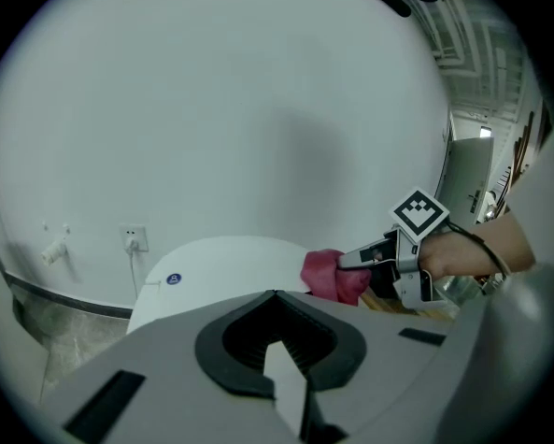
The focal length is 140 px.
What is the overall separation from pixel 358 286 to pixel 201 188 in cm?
41.3

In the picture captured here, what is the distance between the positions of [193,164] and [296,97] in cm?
34.0

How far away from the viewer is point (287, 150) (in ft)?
1.263

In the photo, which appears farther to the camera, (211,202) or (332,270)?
(211,202)

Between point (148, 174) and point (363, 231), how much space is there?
925 millimetres

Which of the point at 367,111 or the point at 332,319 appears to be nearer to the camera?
the point at 332,319

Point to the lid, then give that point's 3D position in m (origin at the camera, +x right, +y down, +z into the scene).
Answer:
(220, 267), at (-0.089, 0.073, 0.208)

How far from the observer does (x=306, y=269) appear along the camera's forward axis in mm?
239

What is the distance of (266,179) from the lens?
39.9 cm

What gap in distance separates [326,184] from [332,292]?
0.382m

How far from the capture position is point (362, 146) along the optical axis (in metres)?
0.485

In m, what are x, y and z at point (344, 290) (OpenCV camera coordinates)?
(0.118, 0.118, 0.219)

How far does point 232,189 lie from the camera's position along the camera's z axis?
0.370 meters

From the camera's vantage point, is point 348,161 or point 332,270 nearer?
point 332,270

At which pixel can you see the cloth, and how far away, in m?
[328, 274], 0.226 m

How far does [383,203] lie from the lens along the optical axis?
0.693m

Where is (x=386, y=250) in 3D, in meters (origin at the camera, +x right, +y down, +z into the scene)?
(0.169, 0.043, 0.186)

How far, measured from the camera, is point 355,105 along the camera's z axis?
1.316 feet

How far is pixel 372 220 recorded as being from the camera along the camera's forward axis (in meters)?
0.700
